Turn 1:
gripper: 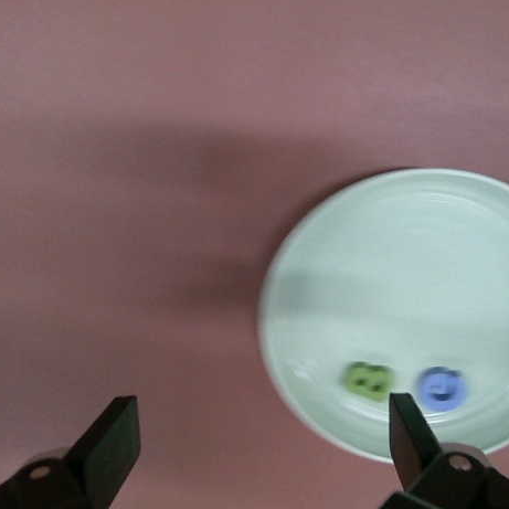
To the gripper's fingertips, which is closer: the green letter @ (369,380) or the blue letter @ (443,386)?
the green letter
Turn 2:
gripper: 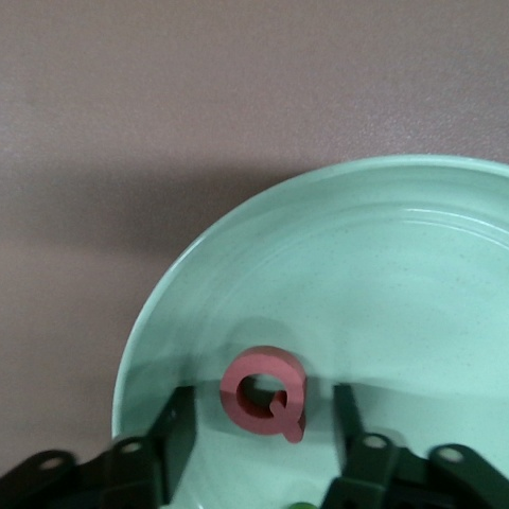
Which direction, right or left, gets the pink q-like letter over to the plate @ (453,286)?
right
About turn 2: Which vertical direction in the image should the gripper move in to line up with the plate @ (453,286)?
up
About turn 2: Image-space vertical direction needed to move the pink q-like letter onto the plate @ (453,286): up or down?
up
